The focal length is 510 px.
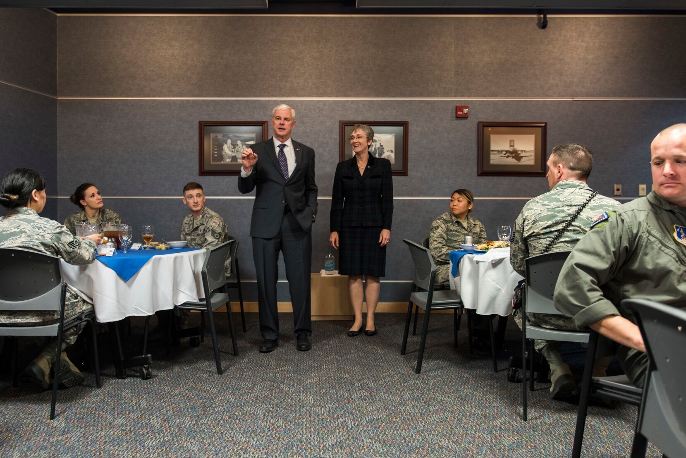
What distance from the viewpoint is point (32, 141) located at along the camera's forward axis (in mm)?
4938

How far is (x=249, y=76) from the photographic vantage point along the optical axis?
5372 millimetres

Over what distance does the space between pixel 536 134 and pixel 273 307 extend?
11.4 ft

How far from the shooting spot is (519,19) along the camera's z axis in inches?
214

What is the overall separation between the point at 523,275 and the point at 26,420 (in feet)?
8.67

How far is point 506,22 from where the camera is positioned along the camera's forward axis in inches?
214

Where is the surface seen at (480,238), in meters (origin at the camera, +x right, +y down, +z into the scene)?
(1.21, 0.09, 4.54)

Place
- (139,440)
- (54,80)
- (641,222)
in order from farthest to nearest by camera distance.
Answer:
(54,80) → (139,440) → (641,222)

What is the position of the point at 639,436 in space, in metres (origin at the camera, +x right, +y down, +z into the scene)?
(0.67, 0.47, 1.20)

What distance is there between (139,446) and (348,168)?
114 inches

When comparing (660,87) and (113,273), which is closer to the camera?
(113,273)

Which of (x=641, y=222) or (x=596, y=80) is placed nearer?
(x=641, y=222)

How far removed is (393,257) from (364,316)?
71 cm

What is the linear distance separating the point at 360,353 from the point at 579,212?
1.93m

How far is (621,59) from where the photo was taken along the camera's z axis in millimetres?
5521

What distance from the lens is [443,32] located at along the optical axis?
543cm

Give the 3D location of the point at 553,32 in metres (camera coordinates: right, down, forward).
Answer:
(2.24, -2.11, 5.47)

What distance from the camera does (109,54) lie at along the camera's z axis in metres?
5.31

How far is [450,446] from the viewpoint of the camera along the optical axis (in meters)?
2.28

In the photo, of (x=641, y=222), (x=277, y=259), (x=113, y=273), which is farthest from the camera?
(x=277, y=259)

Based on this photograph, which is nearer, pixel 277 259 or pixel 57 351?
pixel 57 351

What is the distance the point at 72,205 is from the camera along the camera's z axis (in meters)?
5.39

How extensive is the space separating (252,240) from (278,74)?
7.51ft
